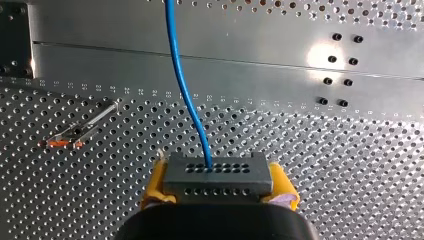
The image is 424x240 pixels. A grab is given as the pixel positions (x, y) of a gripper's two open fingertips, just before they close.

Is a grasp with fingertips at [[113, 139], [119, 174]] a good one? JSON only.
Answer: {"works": false, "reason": "misses"}

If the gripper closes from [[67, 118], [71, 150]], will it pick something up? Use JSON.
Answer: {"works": true}

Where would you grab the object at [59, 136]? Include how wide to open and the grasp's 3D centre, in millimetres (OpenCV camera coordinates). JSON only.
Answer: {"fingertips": [[73, 150], [75, 118]], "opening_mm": 36, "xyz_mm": [-144, 7, 312]}

